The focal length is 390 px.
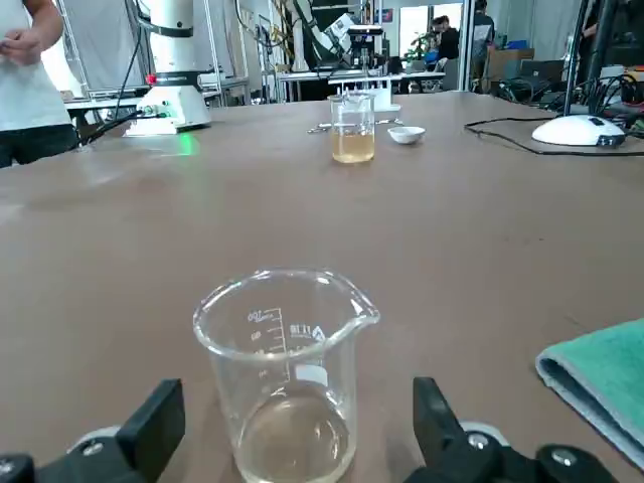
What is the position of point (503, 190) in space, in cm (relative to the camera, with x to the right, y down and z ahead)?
(21.6, -6.3, 46.5)

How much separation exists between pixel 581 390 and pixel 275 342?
0.146 m

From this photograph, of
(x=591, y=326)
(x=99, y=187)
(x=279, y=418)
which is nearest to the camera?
(x=279, y=418)

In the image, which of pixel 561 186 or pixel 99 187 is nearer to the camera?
pixel 561 186

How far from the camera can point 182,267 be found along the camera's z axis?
33.0cm

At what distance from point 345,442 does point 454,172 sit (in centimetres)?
45.6

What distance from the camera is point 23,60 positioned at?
1.010m

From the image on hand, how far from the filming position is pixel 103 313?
0.892ft

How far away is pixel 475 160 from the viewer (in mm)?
603

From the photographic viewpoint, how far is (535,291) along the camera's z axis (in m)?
0.267

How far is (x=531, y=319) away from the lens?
0.238m

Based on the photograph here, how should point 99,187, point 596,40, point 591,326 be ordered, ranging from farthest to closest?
point 596,40
point 99,187
point 591,326

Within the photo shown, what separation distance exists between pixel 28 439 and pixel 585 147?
767mm

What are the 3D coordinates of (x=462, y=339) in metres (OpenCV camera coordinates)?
(0.081, 0.056, 0.226)

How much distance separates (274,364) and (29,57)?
1284mm

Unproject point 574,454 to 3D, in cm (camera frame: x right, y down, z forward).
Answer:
(6.3, 5.3, 9.7)

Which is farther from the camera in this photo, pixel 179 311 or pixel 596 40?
pixel 596 40

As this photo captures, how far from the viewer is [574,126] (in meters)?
0.654

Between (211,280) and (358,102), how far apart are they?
0.404 metres

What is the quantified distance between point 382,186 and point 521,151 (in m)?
0.293

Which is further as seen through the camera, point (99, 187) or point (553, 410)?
point (99, 187)

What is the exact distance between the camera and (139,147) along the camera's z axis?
34.65 inches

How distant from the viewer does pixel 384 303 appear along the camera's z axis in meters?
0.265
